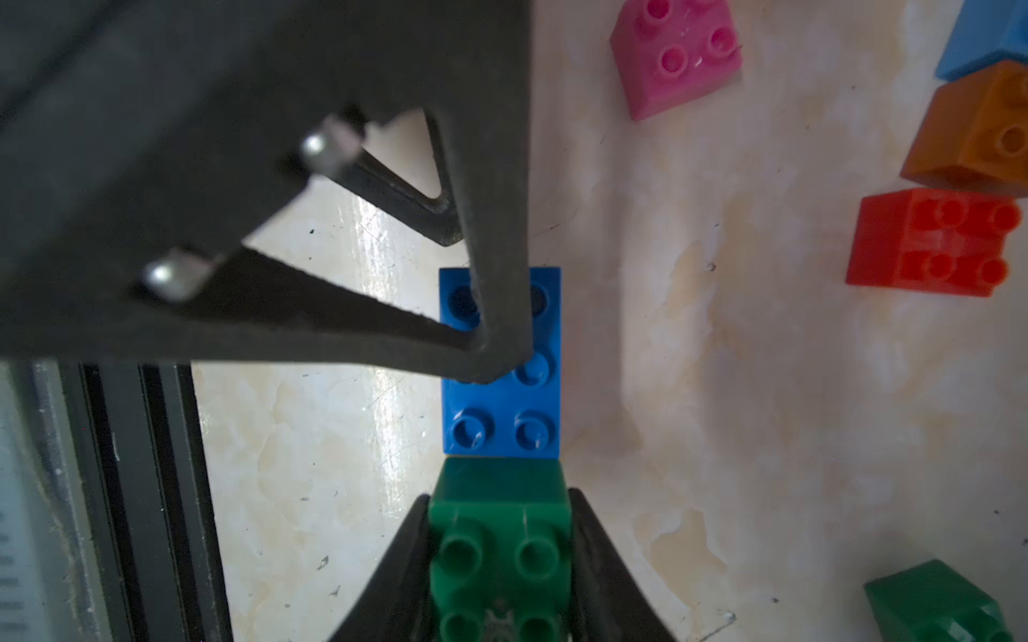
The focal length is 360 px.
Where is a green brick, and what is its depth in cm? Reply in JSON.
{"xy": [501, 506], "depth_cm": 7.8}
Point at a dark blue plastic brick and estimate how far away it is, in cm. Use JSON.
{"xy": [501, 418], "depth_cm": 9.3}
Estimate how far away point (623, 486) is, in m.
0.155
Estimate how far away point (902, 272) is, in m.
0.124
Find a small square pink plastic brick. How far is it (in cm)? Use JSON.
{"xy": [672, 38], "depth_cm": 11.8}
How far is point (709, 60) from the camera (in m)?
0.117
